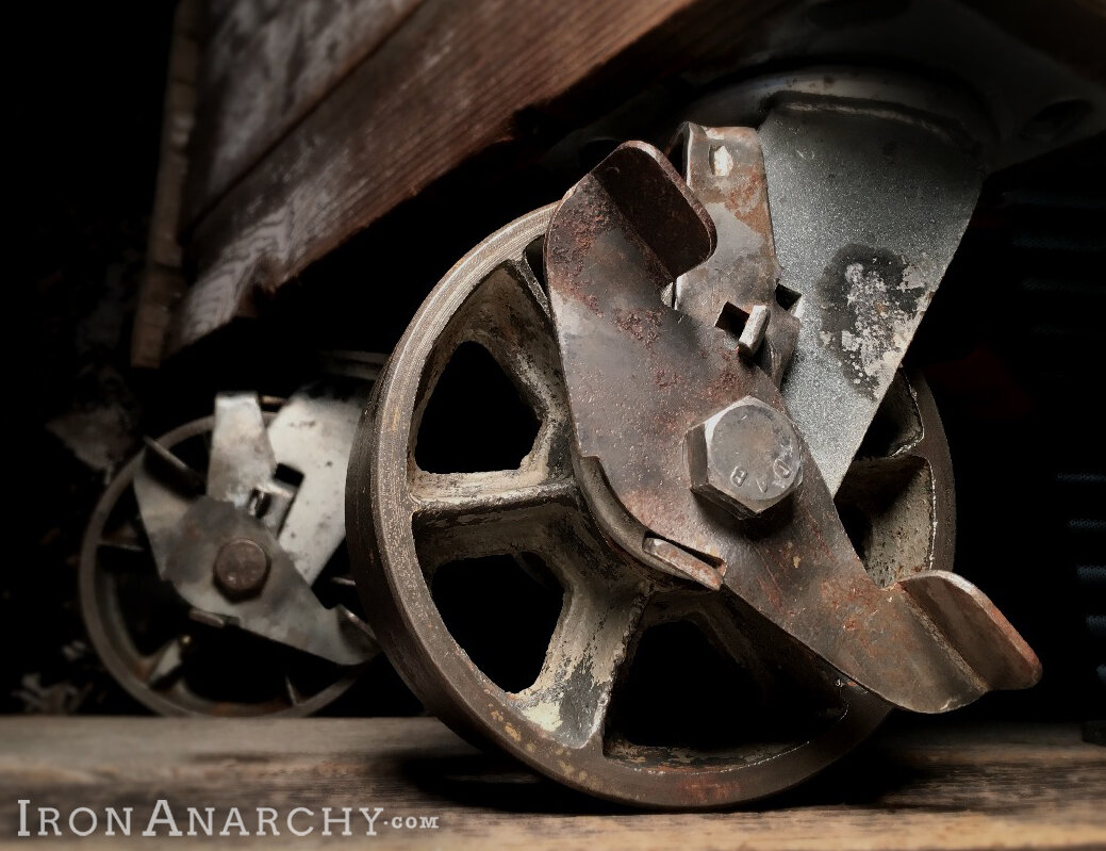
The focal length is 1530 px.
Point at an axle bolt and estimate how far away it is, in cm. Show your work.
Position in the image: (744, 457)
Edges: (687, 454), (801, 461)
Apparent size = √((801 - 687)² + (461 - 454)²) = 114 px
True size ≈ 2.6 cm
Depth = focal length × true size / apparent size = 1530 × 2.6 / 114 = 34.9 cm
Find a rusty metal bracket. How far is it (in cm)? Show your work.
Position in the image: (696, 381)
Edges: (555, 214), (939, 709)
Apparent size = √((939 - 555)² + (709 - 214)²) = 626 px
True size ≈ 14.3 cm
Depth = focal length × true size / apparent size = 1530 × 14.3 / 626 = 35.0 cm
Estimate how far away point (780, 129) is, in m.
0.398
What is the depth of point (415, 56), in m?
0.463
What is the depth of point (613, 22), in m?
0.390
